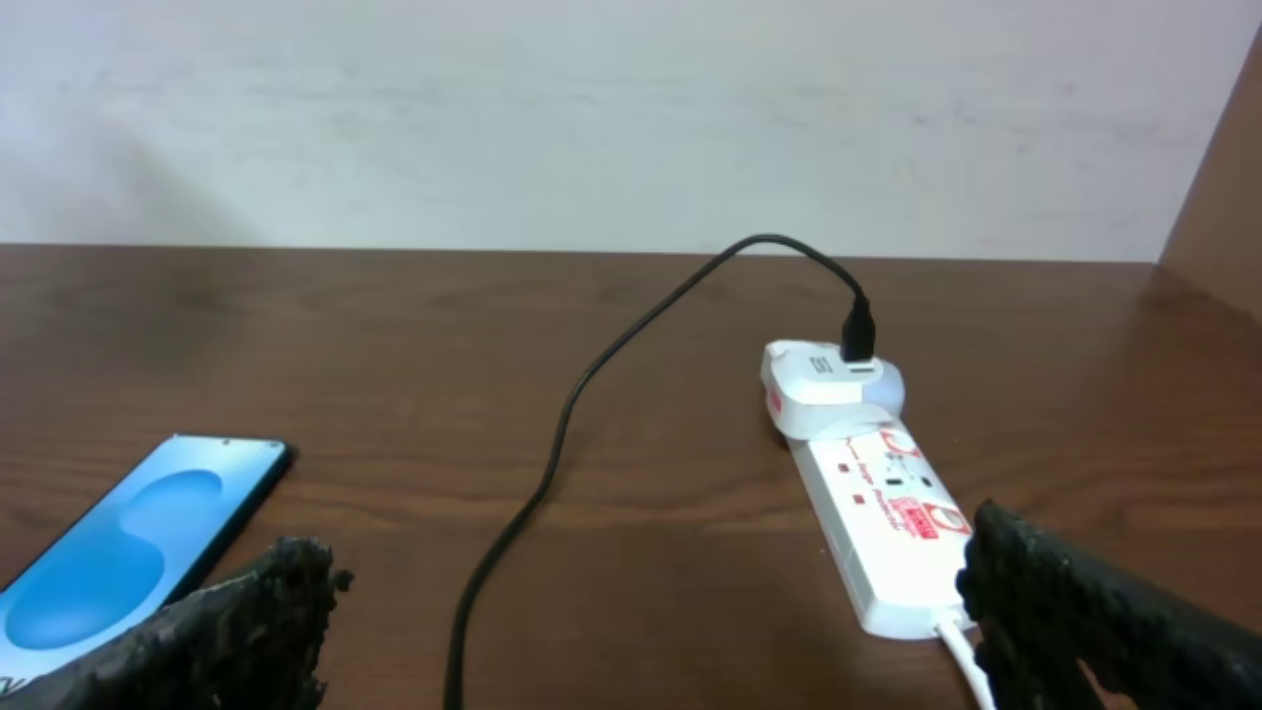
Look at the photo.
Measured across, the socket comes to 2.5 in.
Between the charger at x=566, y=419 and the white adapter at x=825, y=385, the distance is 5.9 in.
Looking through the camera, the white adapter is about 13.4 in away.
